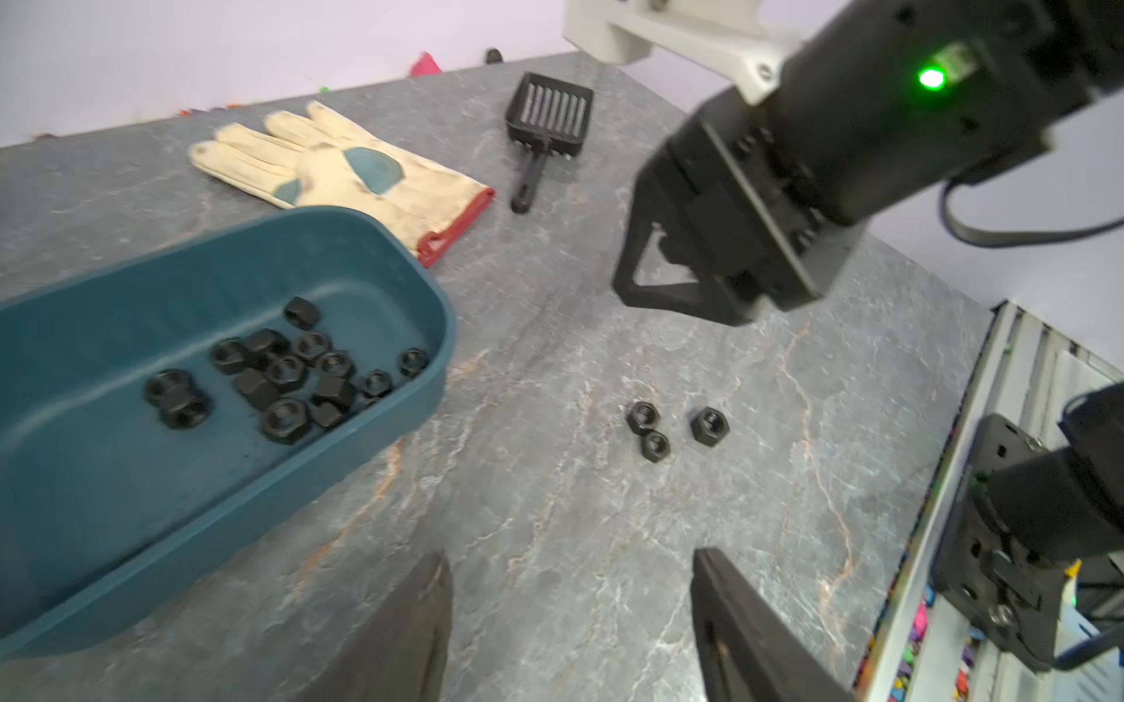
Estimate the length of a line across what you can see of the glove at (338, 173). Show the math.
Actual size ~ 25.3 cm
Edge pixels: (233, 124), (463, 231)
Size in pixels = sqrt((463 - 233)**2 + (231 - 124)**2) = 254 px
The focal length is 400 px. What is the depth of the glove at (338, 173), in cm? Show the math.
Distance from the camera = focal length * actual size / size in pixels = 400 * 25.3 / 254 = 39.8 cm
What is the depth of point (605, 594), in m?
0.230
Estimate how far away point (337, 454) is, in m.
0.199
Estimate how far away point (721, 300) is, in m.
0.137
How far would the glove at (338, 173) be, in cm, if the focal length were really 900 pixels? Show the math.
Distance from the camera = focal length * actual size / size in pixels = 900 * 25.3 / 254 = 89.6 cm
